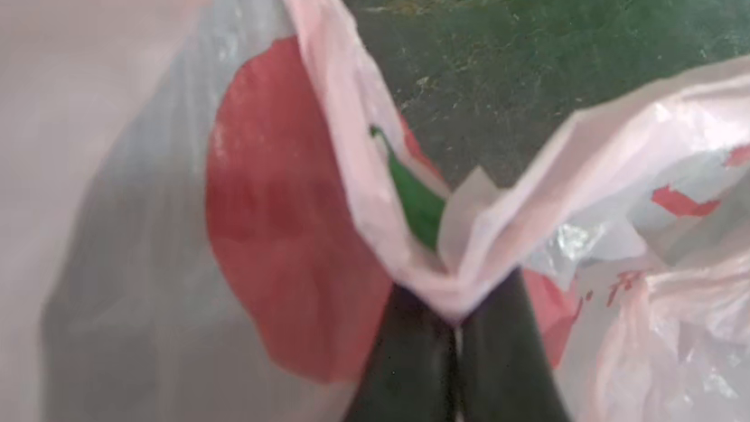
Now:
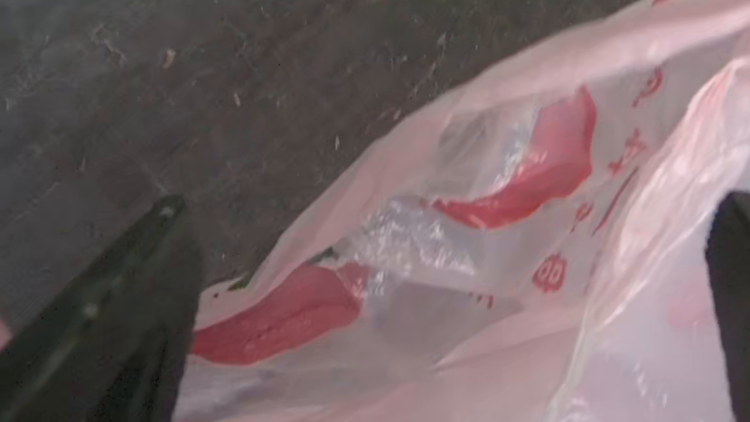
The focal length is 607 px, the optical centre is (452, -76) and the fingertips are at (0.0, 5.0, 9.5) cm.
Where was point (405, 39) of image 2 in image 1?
[386, 65]
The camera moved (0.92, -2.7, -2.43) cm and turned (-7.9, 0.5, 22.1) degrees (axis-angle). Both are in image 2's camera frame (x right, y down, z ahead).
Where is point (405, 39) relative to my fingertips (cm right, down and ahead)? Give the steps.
In image 1: (386, 65)
Lens distortion: small
Without the rotation = (386, 65) rotated by (7.9, -0.5, -22.1) degrees = (423, -4)
Disparity in y = -4 - 39 = -43 px
Pixels from centre = -4 - (-76) = 72 px
Depth = (focal length * move down - pixels from centre * move ahead) / disparity = (607 * (-2.7) - 72 * (-2.43)) / (-43) = (-1638.9 - (-174.96)) / (-43) = -1463.94 / (-43) = 34.0 cm
Right of the camera: about -2.7 cm
Down from the camera: about 6.0 cm
From the fingertips = (right, down, depth) - fingertips = (-2.7, 6.0, 34.0) - (0.0, 5.0, 9.5) = (-2.7, 1.0, 24.5) cm
Is that point where the fingertips would close? no
